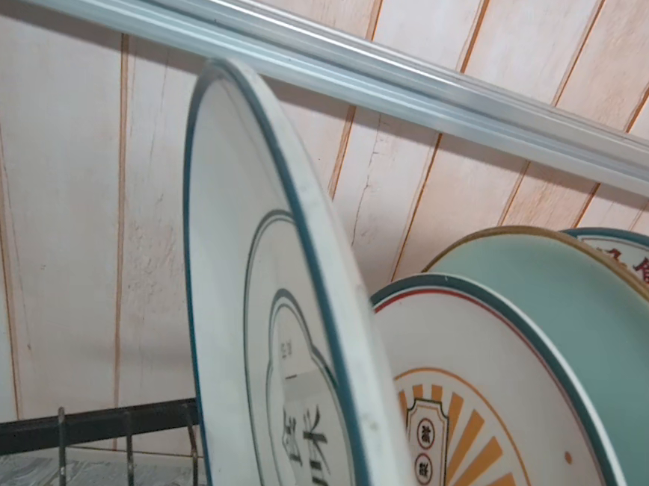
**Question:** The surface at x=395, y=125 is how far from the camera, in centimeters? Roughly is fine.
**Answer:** 37 cm

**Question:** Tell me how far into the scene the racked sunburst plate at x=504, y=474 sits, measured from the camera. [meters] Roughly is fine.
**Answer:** 0.15 m

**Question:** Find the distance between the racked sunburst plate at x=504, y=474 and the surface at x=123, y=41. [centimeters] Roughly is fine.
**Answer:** 32 cm

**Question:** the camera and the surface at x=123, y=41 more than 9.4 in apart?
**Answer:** yes

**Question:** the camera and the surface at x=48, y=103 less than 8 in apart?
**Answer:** no

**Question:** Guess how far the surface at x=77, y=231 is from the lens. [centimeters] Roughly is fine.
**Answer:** 41 cm

